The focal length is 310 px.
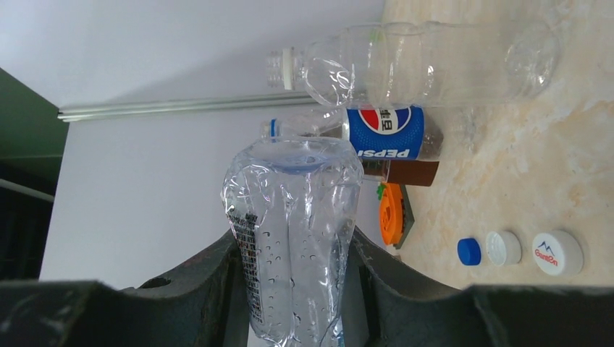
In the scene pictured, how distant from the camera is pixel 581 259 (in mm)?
207

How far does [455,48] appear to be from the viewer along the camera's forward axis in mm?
223

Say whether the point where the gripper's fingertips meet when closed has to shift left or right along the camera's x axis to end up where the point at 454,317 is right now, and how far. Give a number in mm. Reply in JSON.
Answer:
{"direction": "right", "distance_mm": 22}

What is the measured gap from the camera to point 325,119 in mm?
323

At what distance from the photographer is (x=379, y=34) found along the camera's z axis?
0.222 metres

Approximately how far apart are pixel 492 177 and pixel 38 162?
2.273 meters

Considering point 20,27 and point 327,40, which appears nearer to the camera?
point 327,40

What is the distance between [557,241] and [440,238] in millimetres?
233

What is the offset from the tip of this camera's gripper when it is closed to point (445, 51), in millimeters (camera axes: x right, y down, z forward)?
(103, -109, 72)

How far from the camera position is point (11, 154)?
1742mm

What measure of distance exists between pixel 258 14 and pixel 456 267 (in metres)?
0.612

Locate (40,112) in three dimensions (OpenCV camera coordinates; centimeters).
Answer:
(-121.0, -28.7, 140.1)

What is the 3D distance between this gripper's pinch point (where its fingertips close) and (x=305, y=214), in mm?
53

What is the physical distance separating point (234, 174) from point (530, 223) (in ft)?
0.865

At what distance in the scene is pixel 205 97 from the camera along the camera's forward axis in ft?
3.063

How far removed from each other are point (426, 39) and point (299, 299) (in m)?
0.202

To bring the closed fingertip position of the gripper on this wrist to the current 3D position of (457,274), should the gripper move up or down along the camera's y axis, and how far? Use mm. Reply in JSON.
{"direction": "down", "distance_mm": 105}

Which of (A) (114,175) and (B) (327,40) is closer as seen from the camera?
(B) (327,40)

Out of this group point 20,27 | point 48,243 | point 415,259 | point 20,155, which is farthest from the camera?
point 20,155

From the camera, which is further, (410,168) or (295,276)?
(410,168)

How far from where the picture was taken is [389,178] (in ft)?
1.508

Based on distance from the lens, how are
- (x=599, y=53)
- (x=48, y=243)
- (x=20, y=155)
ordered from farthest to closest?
(x=20, y=155) > (x=48, y=243) > (x=599, y=53)

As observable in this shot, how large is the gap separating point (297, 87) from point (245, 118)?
2.434 ft

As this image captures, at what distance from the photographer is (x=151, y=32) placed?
693 mm

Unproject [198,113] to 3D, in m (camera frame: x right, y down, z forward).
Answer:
(-0.335, -0.194, 0.965)

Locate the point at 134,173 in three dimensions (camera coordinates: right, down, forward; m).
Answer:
(-0.505, -0.008, 0.909)

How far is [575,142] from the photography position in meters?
0.208
